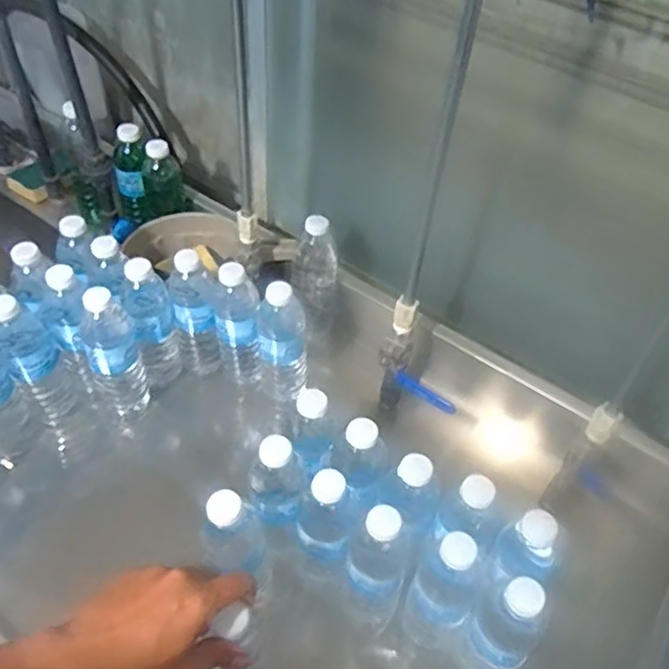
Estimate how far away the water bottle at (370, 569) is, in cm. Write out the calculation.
Endpoints: (388, 505), (363, 625)
True span ~ 12.4 cm
Apparent span = sqrt((388 - 363)**2 + (625 - 505)**2) = 123 px
Focal length ~ 660 px
Depth = focal length * true span / apparent span = 660 * 12.4 / 123 = 66.5 cm
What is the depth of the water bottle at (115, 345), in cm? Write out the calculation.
Endpoints: (91, 287), (130, 419)
True span ~ 17.3 cm
Apparent span = sqrt((130 - 91)**2 + (419 - 287)**2) = 138 px
Depth = focal length * true span / apparent span = 660 * 17.3 / 138 = 82.7 cm
